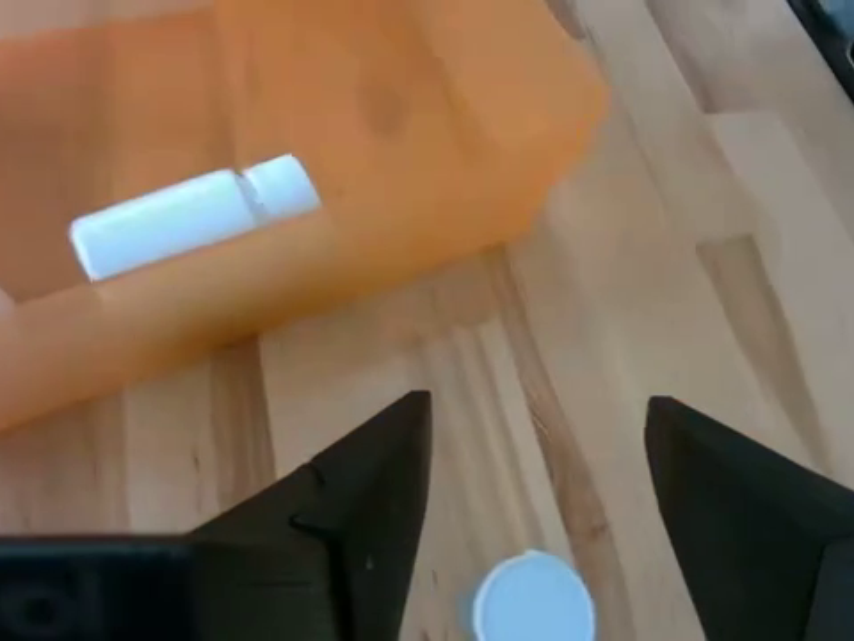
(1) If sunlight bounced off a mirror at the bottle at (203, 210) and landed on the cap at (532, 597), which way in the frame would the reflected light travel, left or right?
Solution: Right.
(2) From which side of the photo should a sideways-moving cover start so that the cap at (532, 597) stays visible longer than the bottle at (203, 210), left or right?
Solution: Left.
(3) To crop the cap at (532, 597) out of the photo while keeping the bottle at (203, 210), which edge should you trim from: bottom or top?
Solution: Bottom.
